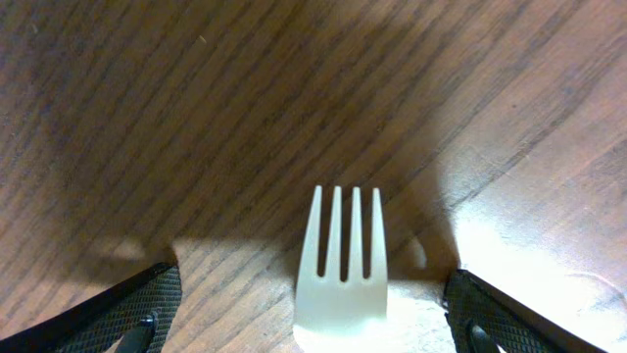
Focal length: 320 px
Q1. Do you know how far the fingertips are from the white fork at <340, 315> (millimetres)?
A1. approx 11 mm

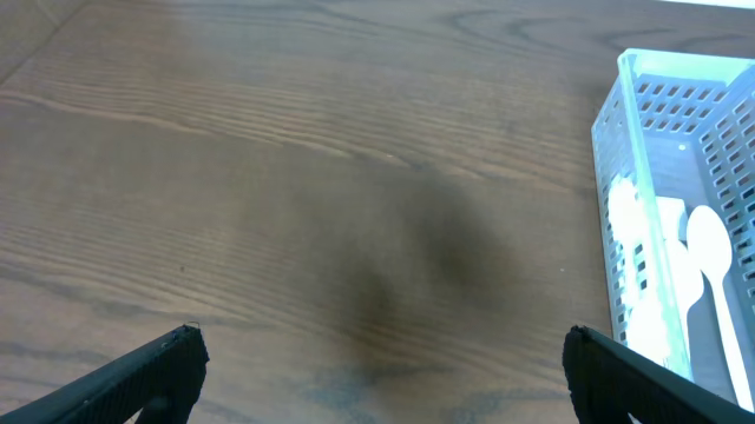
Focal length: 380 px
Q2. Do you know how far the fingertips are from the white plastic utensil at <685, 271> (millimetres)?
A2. approx 339 mm

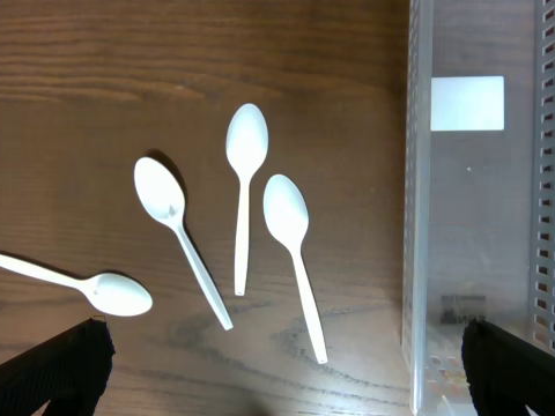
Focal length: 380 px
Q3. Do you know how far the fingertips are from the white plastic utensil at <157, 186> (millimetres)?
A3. approx 262 mm

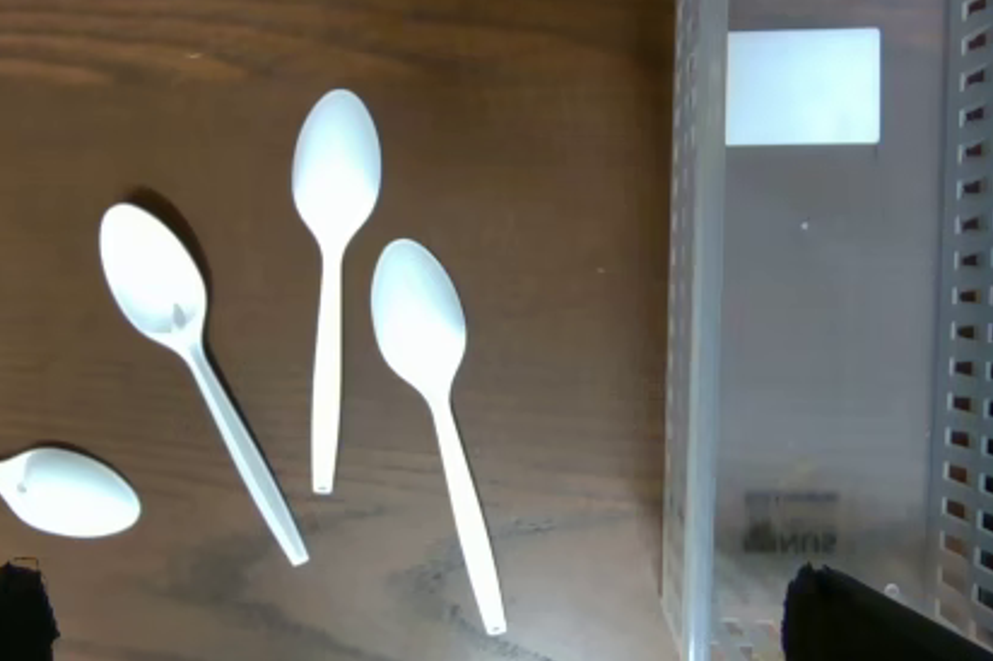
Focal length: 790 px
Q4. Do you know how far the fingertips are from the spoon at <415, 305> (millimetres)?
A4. approx 234 mm

